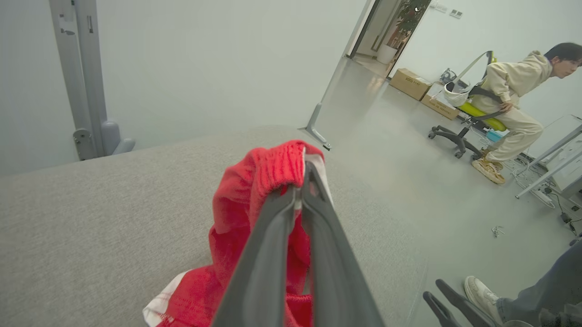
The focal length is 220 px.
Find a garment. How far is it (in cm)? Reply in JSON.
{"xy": [514, 77], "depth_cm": 166.4}
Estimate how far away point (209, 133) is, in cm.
86.9
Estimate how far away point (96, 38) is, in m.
0.461
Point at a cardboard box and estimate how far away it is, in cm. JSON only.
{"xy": [407, 82], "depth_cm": 319.5}
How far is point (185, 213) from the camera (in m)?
0.309
